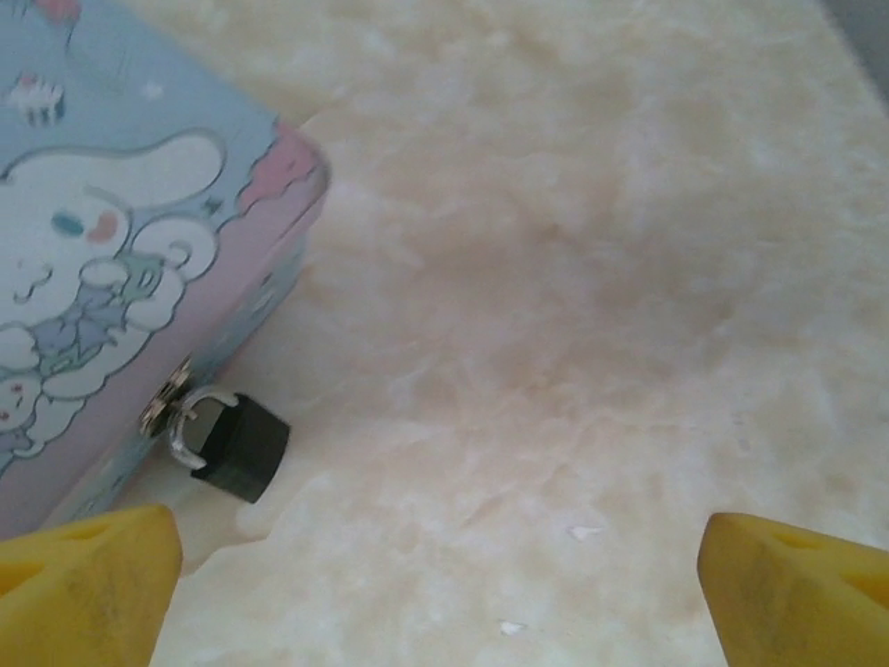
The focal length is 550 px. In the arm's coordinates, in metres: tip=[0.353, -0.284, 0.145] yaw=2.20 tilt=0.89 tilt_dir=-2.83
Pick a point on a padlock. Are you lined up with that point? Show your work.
Padlock: at (239, 457)
Where the gripper would land, going straight down: (315, 546)
Error right in the image ≈ -0.032 m
Error up in the image ≈ 0.028 m
Image right, in the arm's axes = (cos(yaw), sin(yaw)) = (cos(2.20), sin(2.20)) = (-0.589, 0.808)
Image up, in the arm's axes = (-sin(yaw), cos(yaw)) = (-0.808, -0.589)
Move = error right × image right + error up × image up = -0.032 × (-0.589, 0.808) + 0.028 × (-0.808, -0.589) = (-0.004, -0.042) m
Target = tip + move = (0.353, -0.284) + (-0.004, -0.042) = (0.349, -0.326) m
Length of the move = √((-0.004)² + (-0.042)²) = 0.042 m
Lined up (within 0.02 m)? 0.042 ≥ 0.02, so no
